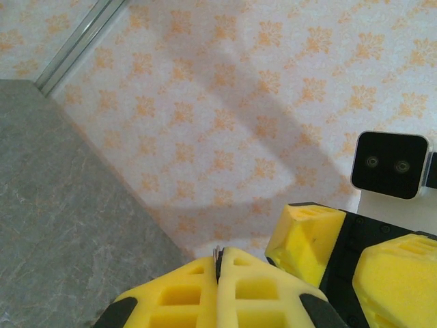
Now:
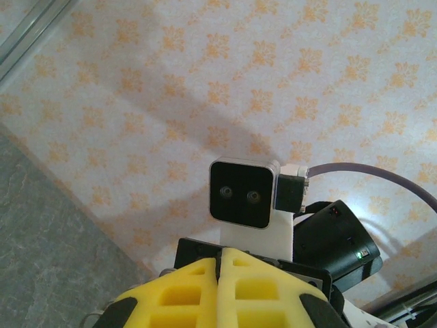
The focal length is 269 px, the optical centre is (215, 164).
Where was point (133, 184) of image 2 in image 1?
[180, 172]
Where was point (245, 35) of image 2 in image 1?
[299, 22]
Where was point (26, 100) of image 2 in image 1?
[86, 90]
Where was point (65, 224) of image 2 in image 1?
[118, 206]
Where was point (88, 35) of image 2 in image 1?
[144, 27]
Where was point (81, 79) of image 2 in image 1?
[136, 70]
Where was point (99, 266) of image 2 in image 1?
[147, 248]
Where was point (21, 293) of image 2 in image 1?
[82, 265]
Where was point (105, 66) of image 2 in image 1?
[158, 57]
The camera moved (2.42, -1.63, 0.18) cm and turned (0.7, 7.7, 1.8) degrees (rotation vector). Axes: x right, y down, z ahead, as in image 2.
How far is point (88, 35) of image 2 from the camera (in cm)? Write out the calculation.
Match in image 1: (144, 27)
Lens distortion: small
Without the rotation = (144, 27) rotated by (-0.7, -7.7, -1.8) degrees = (100, 28)
Shift in x = 100 − 88 = 12 px
Pixels from centre = 100 − 215 = -115 px
Depth = (focal length × move right − pixels from centre × move ahead) / shift = (269 × 2.42 − (-115) × 0.18) / 12 = (650.98 − (-20.7)) / 12 = 671.68 / 12 = 56.0 cm
